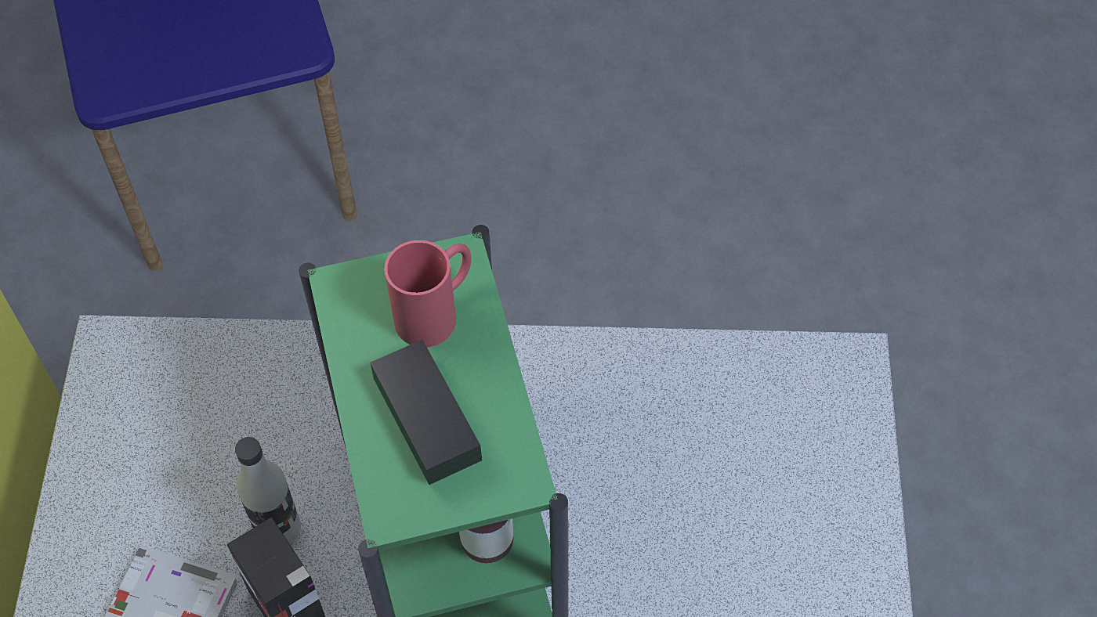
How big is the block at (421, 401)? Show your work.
True span ≈ 14.6 cm
Endpoints: (395, 351), (458, 472)
Span in pixels = √((458 − 395)² + (472 − 351)²) = 136 px
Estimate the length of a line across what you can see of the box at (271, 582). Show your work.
True span ≈ 7.1 cm
Endpoints: (250, 595), (303, 563)
Span in pixels = √((303 − 250)² + (595 − 563)²) = 62 px
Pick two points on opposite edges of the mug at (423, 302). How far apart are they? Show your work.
True span ≈ 10.6 cm
Endpoints: (421, 339), (429, 242)
Span in pixels = √((429 − 421)² + (339 − 242)²) = 97 px
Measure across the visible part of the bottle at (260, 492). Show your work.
True span ≈ 5.8 cm
Endpoints: (241, 500), (287, 483)
Span in pixels = √((287 − 241)² + (500 − 483)²) = 49 px
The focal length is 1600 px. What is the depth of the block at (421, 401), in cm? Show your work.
Depth = focal length × true span / span in pixels = 1600 × 14.6 / 136 = 171.8 cm
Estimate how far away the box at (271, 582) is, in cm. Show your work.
Depth = focal length × true span / span in pixels = 1600 × 7.1 / 62 = 183.2 cm
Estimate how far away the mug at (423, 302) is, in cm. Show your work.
Depth = focal length × true span / span in pixels = 1600 × 10.6 / 97 = 174.8 cm
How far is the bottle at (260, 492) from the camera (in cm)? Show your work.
Depth = focal length × true span / span in pixels = 1600 × 5.8 / 49 = 189.4 cm
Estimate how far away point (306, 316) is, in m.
2.98
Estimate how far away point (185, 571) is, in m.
2.04
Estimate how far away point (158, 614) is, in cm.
201.3
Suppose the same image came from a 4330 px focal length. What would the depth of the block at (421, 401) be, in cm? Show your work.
Depth = focal length × true span / span in pixels = 4330 × 14.6 / 136 = 464.8 cm
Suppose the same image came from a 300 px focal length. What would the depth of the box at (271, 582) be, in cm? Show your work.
Depth = focal length × true span / span in pixels = 300 × 7.1 / 62 = 34.4 cm
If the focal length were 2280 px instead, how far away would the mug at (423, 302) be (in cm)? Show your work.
Depth = focal length × true span / span in pixels = 2280 × 10.6 / 97 = 249.2 cm
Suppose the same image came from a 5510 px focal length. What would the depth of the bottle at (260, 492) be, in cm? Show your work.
Depth = focal length × true span / span in pixels = 5510 × 5.8 / 49 = 652.2 cm
